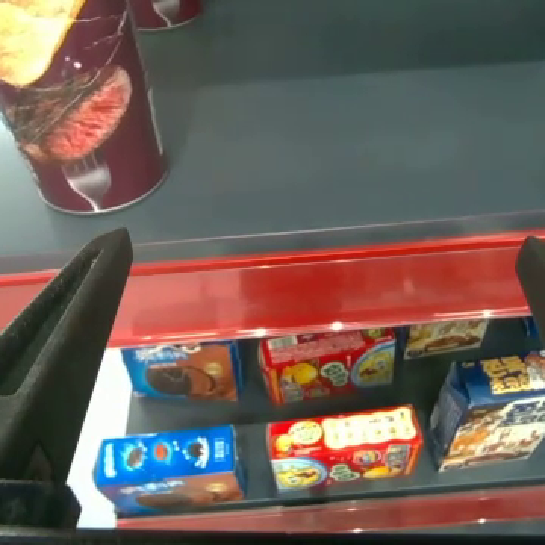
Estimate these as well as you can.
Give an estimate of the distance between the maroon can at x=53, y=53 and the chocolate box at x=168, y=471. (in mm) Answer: approx. 392mm
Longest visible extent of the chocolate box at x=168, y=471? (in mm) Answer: approx. 138mm
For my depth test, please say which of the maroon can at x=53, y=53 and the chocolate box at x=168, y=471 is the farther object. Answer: the chocolate box
